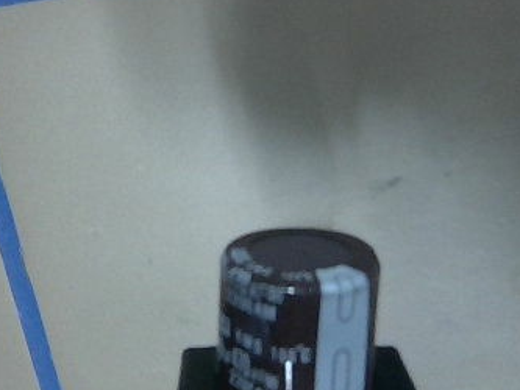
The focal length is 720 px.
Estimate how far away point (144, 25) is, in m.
0.24
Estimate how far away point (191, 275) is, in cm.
26.3
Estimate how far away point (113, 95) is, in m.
0.25
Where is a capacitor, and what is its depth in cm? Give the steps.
Location: (299, 286)
Opposite edges: (218, 364), (370, 370)
Size in the image = √((370 - 218)² + (370 - 364)²) = 152 px
Physical size ≈ 3.0 cm
Distance from the camera = focal length · physical size / size in the image = 720 · 3.0 / 152 = 14.2 cm
